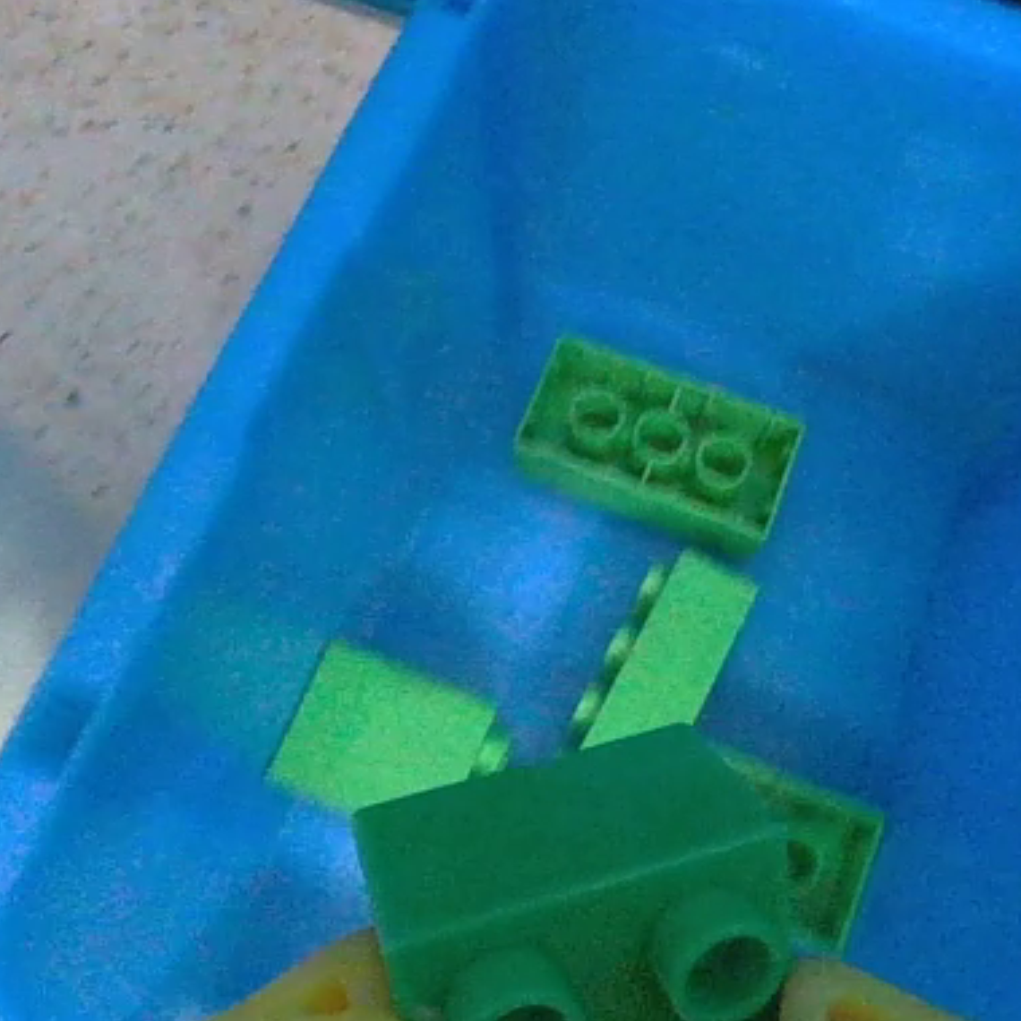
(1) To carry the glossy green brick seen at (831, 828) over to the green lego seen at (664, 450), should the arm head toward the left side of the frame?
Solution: Yes
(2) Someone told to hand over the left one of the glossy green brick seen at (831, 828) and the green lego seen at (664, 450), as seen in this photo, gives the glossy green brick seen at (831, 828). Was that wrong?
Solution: Yes
